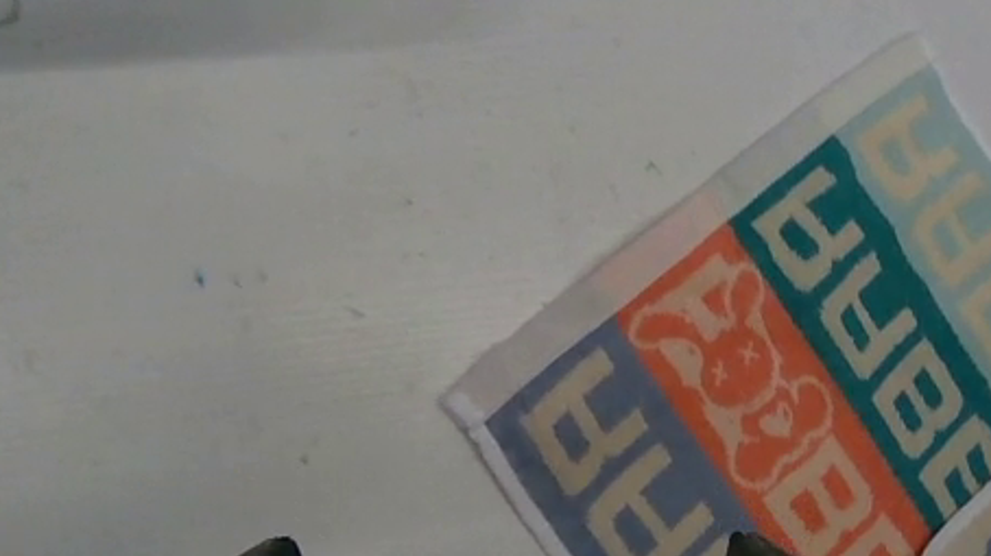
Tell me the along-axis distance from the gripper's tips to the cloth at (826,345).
6.1 in in the pointing direction.
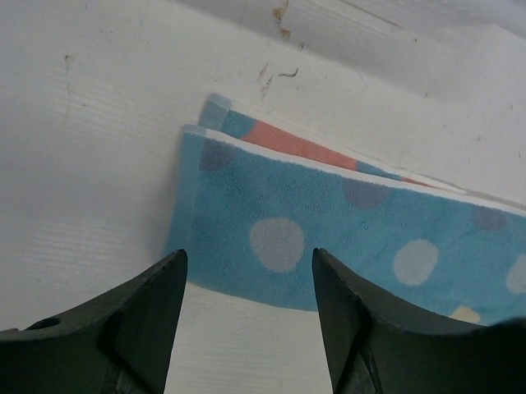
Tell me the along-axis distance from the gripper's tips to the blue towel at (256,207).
2.9 in in the pointing direction.
